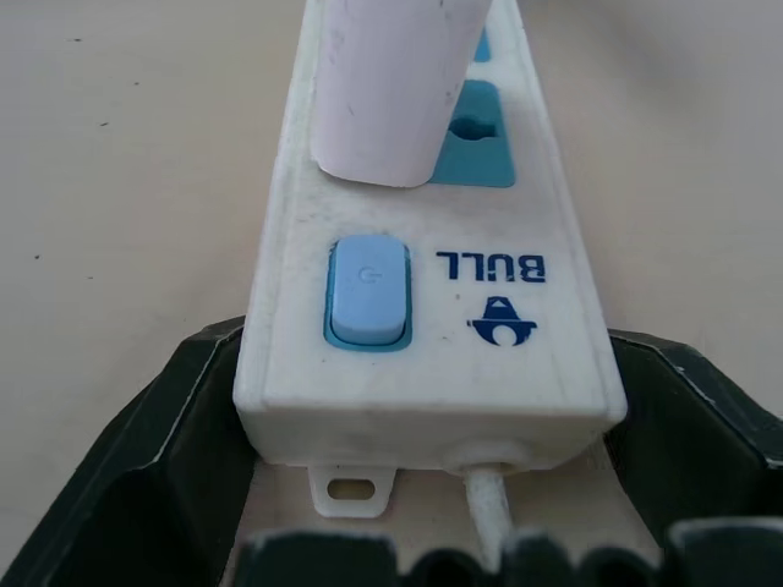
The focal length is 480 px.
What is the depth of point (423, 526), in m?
0.09
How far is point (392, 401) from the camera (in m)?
0.06
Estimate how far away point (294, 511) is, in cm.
9.1
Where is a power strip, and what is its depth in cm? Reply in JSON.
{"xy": [504, 379], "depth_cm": 6.7}
